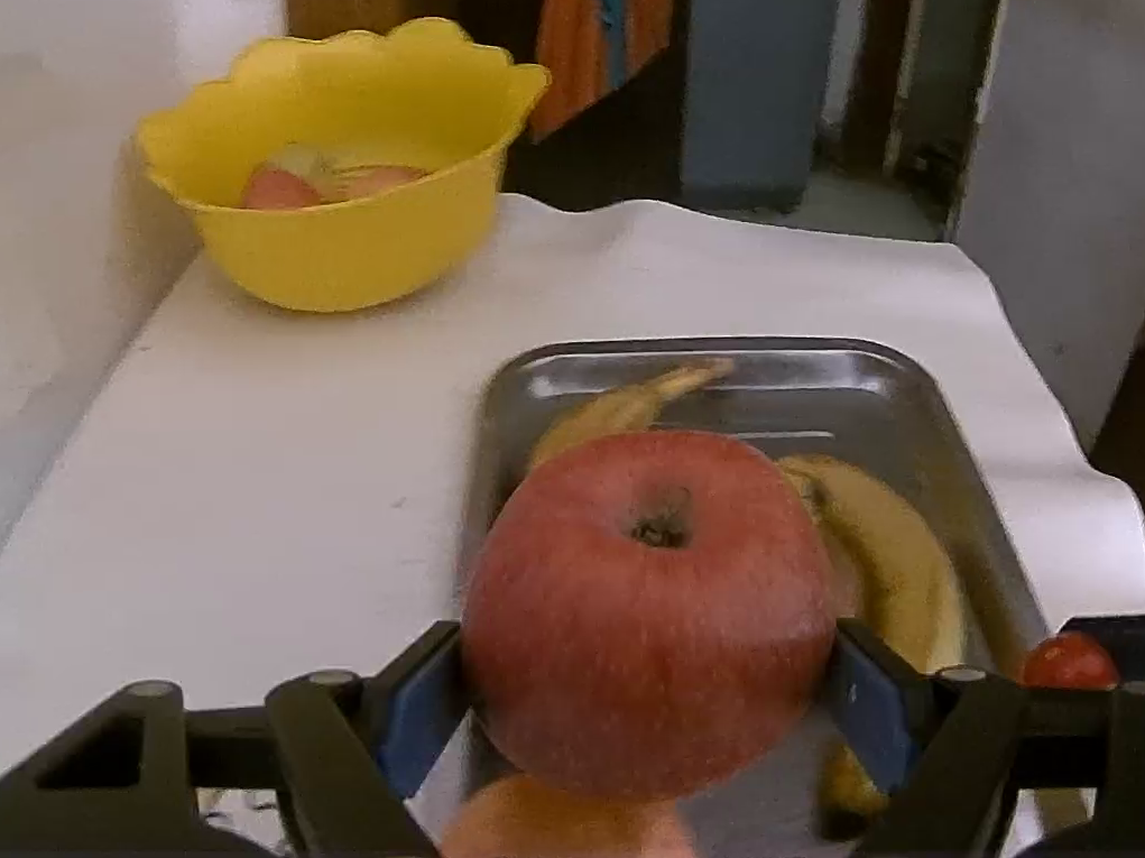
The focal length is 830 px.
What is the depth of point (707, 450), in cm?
14.8
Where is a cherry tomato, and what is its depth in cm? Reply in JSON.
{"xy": [1065, 663], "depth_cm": 17.1}
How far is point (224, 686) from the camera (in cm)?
23.6
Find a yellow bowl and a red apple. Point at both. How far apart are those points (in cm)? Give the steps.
Yellow bowl: at (417, 95), depth ≈ 45.1 cm
Red apple: at (648, 621), depth ≈ 12.0 cm
Difference across the image ≈ 26.4 cm
Depth difference = 45.1 - 12.0 = 33.1 cm
Straight-line distance = √(difference across the image² + depth difference²) = √(26.4² + 33.1²) = 42.3 cm
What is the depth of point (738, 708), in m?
0.121
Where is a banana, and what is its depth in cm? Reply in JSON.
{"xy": [642, 404], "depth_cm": 33.0}
